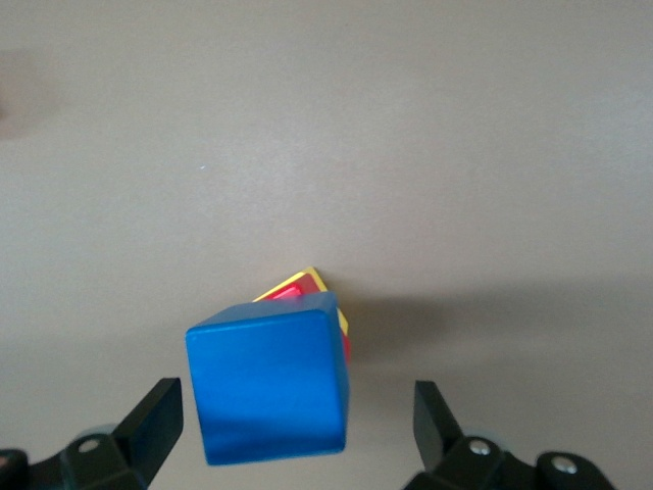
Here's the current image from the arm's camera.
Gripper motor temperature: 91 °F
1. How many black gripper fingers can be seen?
There are two black gripper fingers.
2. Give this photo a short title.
Blue block before the gripper
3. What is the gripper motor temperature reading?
91 °F
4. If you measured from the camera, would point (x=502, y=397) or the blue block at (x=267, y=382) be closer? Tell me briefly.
That's the blue block at (x=267, y=382).
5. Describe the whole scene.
A blue block sits on a plain, pale surface, with a red and yellow object partly hidden behind it. Two black gripper fingers reach in from the bottom corners, and a soft shadow stretches off to the right.
